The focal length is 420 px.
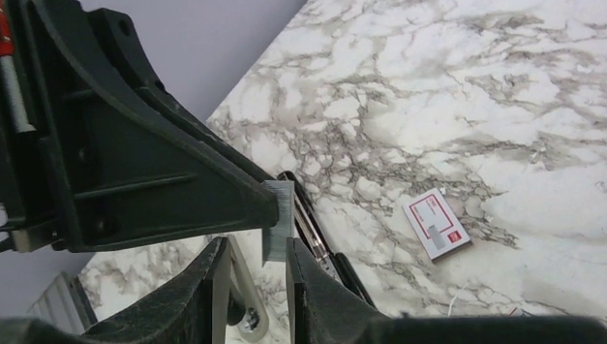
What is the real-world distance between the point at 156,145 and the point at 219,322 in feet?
0.262

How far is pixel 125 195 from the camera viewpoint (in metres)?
0.166

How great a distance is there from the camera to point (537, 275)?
346 mm

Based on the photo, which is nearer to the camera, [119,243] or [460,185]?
[119,243]

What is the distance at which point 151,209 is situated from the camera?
166 mm

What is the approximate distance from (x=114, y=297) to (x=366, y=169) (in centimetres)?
41.8

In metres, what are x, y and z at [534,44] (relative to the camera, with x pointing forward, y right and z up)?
(0.483, 0.253, 0.139)

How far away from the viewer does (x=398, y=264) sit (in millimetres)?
411

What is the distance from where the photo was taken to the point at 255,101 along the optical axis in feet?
2.308

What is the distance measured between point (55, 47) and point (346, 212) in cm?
36.5

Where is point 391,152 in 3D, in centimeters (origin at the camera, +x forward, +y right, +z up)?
(49.6, 10.1, 2.2)

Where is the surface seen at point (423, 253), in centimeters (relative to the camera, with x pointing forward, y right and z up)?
(40.4, 11.4, -7.8)

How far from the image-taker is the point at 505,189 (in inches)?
15.79

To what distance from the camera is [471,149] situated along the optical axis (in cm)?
44.4

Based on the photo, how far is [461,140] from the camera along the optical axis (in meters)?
0.457

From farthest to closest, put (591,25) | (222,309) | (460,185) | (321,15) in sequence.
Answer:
1. (321,15)
2. (591,25)
3. (460,185)
4. (222,309)

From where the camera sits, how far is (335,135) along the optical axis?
0.559 meters

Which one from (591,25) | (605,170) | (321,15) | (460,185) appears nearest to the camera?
(605,170)

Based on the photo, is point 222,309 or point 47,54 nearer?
point 222,309

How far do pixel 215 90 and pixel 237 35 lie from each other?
0.360 feet

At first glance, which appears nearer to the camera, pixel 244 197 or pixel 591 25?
pixel 244 197

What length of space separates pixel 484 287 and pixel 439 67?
0.286 meters

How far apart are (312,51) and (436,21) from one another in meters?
0.199
